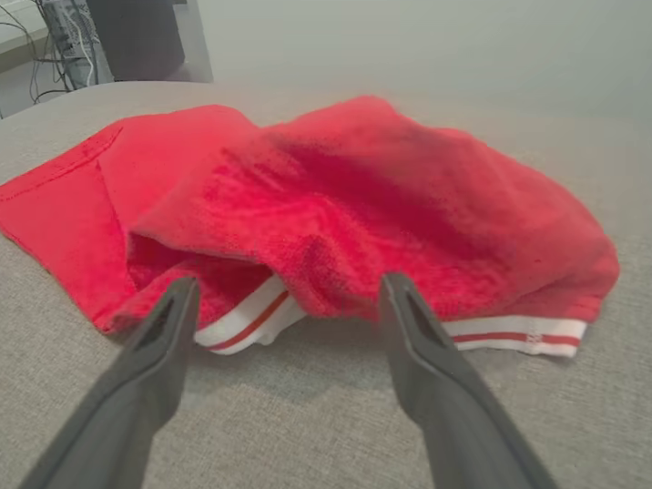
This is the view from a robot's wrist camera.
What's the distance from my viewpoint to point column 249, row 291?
17.8 centimeters
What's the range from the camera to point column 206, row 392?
18.1 centimeters
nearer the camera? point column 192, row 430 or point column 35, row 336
point column 192, row 430
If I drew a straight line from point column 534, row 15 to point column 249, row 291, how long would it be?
56.2 centimeters
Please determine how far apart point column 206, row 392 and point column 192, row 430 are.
1.5 centimeters
